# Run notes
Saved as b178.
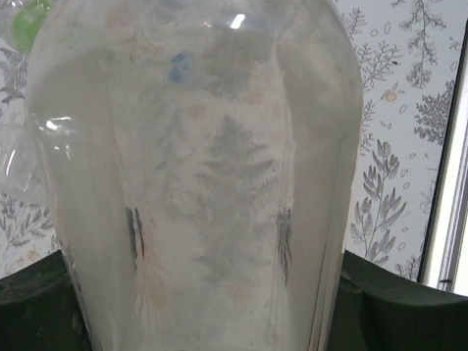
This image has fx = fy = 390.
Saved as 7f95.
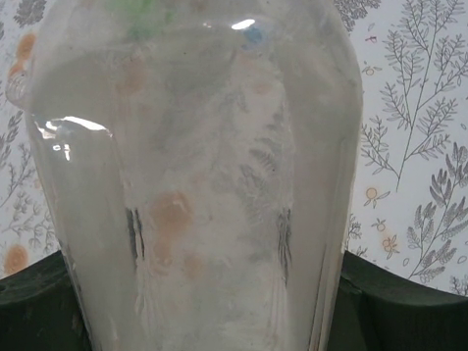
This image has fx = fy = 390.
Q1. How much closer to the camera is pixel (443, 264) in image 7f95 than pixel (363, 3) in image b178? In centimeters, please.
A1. 6.0

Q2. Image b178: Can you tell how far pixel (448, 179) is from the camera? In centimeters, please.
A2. 30.8

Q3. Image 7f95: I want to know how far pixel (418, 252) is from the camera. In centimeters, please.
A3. 30.3

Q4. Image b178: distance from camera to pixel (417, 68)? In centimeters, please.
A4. 33.0

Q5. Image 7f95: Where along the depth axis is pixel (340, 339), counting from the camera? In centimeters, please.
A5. 8.1

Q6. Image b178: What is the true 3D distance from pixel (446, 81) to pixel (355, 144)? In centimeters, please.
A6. 8.6

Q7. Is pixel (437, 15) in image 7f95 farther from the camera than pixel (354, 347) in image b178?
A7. Yes

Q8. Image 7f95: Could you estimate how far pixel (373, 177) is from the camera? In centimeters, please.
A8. 32.4

